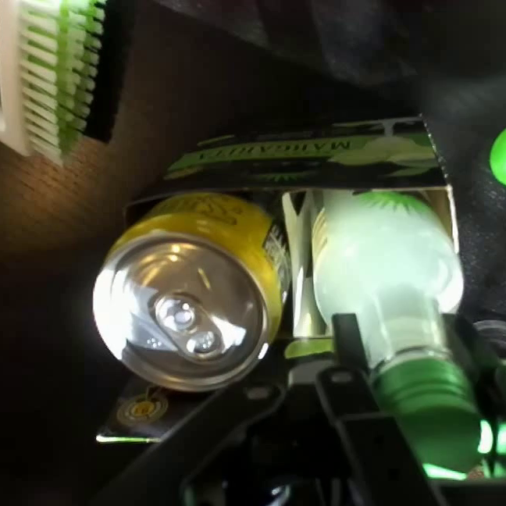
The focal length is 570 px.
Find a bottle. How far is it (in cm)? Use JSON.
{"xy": [388, 272], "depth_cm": 16.4}
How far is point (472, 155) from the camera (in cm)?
29.2
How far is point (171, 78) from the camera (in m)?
0.29
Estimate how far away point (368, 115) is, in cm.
28.6
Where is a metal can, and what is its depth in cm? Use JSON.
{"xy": [194, 276], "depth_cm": 16.7}
